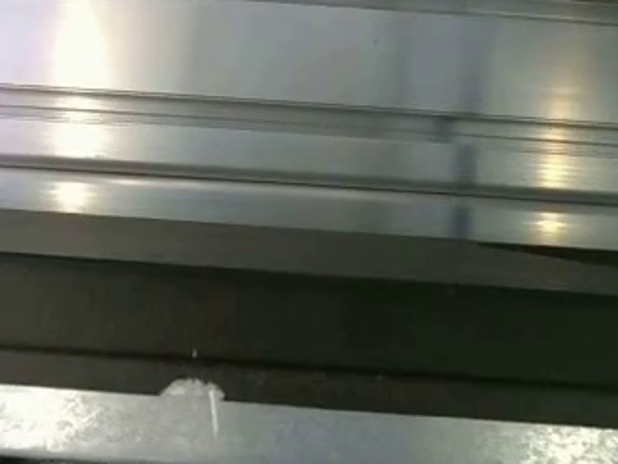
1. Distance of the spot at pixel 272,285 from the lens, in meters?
Roughly 0.065 m.
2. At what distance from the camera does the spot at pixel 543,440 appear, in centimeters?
About 6.8 cm from the camera.
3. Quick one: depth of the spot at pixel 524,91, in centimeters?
24.9 cm from the camera.
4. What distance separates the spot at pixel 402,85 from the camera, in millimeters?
247 mm from the camera.
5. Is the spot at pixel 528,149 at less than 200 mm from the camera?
nope
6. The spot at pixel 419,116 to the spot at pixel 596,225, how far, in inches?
It comes to 2.8 in.
